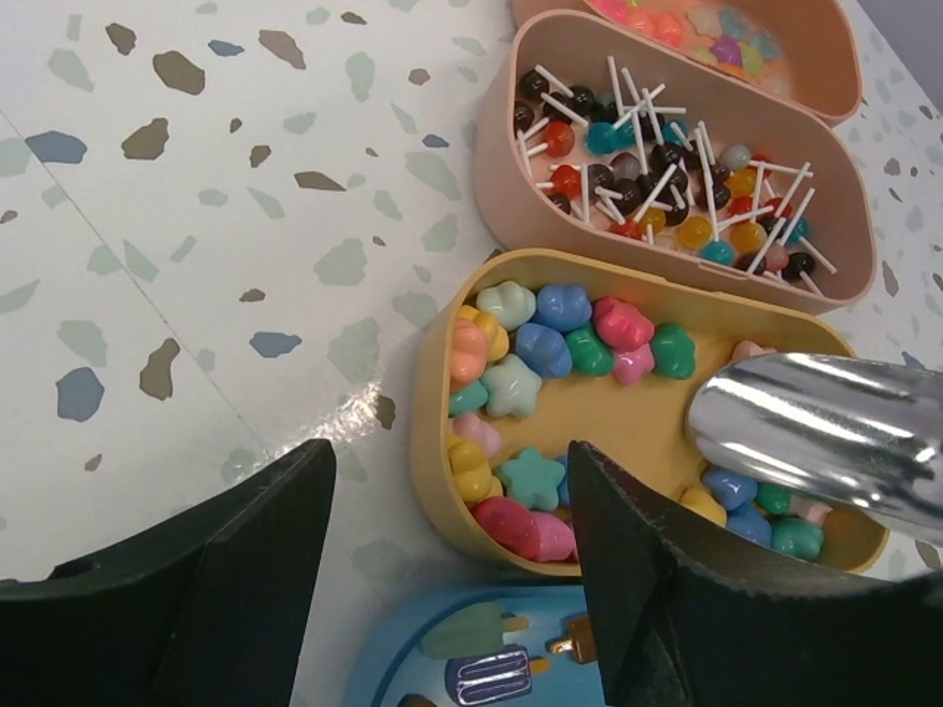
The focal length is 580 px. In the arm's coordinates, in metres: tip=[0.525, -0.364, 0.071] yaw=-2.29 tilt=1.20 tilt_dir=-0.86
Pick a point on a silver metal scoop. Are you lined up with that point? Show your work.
Silver metal scoop: at (833, 427)
Where the gripper would land, going straight down: (428, 463)
Error right in the image ≈ 0.141 m
Error up in the image ≈ 0.017 m
Image right, in the arm's axes = (cos(yaw), sin(yaw)) = (cos(-2.29), sin(-2.29)) = (-0.659, -0.752)
Image up, in the arm's axes = (-sin(yaw), cos(yaw)) = (0.752, -0.659)
Move = error right × image right + error up × image up = 0.141 × (-0.659, -0.752) + 0.017 × (0.752, -0.659) = (-0.080, -0.117) m
Target = tip + move = (0.525, -0.364) + (-0.080, -0.117) = (0.445, -0.481) m
Length of the move = √((-0.080)² + (-0.117)²) = 0.142 m
Lined up (within 0.02 m)? 0.142 ≥ 0.02, so no
